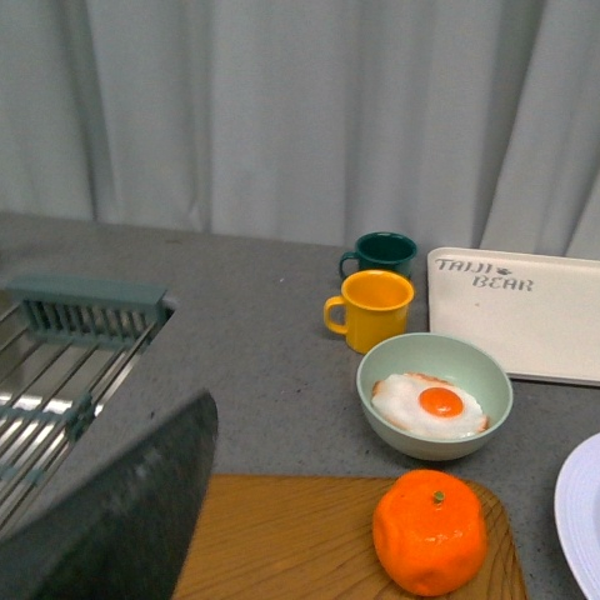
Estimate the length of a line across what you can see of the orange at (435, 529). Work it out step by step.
Physical size: about 7.0 cm
Edges: (374, 544), (482, 519)
Size in the image = sqrt((482 - 374)^2 + (544 - 519)^2) = 111 px
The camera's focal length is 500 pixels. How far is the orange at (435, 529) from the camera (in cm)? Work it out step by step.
Depth = focal length * physical size / size in the image = 500 * 7.0 / 111 = 31.5 cm
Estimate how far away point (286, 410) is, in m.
0.464
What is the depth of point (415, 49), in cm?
59.3
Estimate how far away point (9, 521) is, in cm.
38.4
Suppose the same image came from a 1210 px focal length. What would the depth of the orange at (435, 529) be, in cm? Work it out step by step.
Depth = focal length * physical size / size in the image = 1210 * 7.0 / 111 = 76.3 cm
